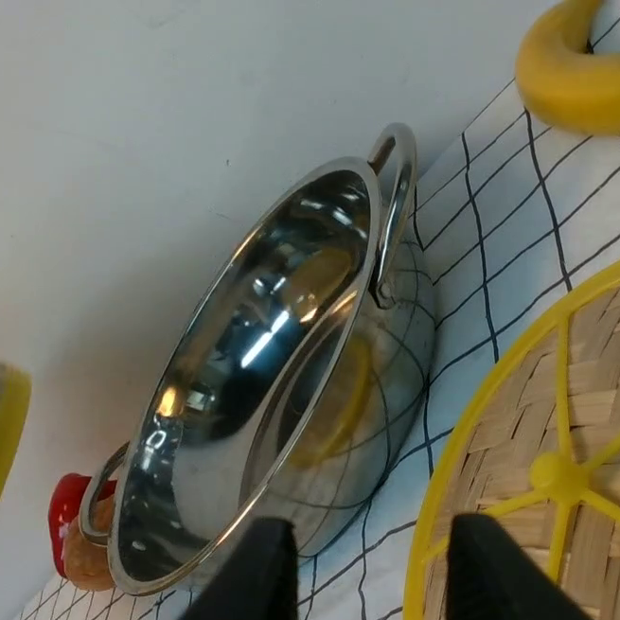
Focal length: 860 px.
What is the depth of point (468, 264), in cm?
47.0
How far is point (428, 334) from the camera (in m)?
0.450
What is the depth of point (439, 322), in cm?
46.6
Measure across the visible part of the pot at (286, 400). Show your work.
True span ≈ 22.9 cm
Opposite edges: (174, 584), (414, 190)
Span in the image = √((414 - 174)² + (584 - 190)²) = 461 px
